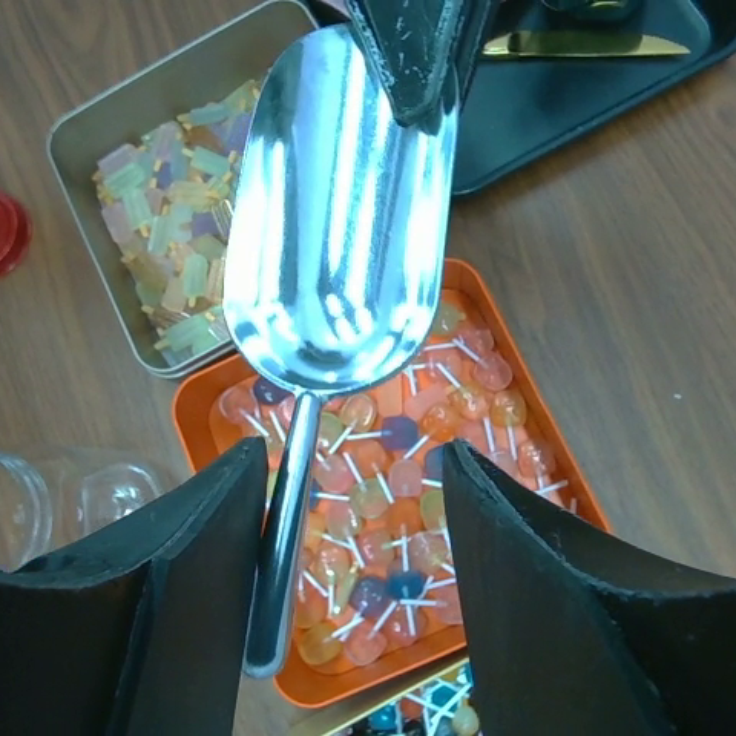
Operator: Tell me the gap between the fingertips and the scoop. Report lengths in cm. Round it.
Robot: about 7cm
